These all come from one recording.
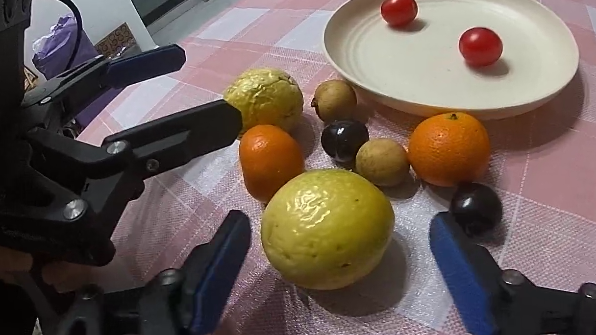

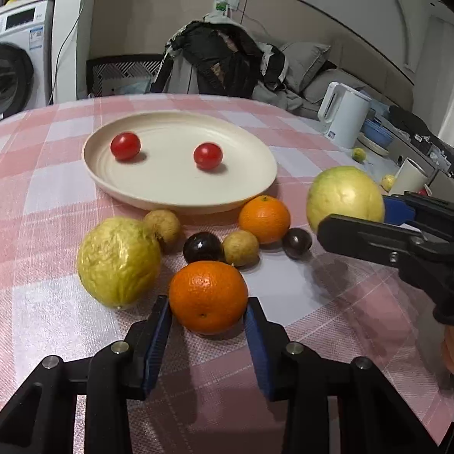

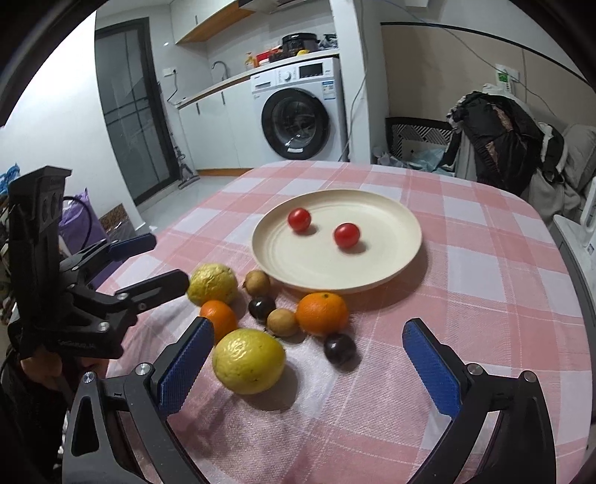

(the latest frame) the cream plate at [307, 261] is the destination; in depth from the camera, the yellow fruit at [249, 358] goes farther
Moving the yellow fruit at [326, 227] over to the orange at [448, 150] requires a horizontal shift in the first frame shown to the right.
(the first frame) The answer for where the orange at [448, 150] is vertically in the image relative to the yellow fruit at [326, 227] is up.
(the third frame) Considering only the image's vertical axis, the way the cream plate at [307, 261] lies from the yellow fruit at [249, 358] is up.
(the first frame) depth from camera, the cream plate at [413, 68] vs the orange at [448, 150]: farther
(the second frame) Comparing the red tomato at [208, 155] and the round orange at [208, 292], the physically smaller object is the red tomato.
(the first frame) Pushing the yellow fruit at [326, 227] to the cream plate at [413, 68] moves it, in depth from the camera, farther
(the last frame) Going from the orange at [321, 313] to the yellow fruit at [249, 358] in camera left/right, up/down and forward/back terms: 4.6 centimetres left, 2.2 centimetres down and 3.5 centimetres back.
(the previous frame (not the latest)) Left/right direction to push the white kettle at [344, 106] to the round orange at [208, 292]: left.
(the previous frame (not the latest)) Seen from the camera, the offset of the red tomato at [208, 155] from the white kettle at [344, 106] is 46.5 centimetres left, 37.1 centimetres down and 38.7 centimetres back.
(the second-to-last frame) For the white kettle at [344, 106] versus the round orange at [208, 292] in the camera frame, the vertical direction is up.
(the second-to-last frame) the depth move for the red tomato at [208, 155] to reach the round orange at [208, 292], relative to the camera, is closer
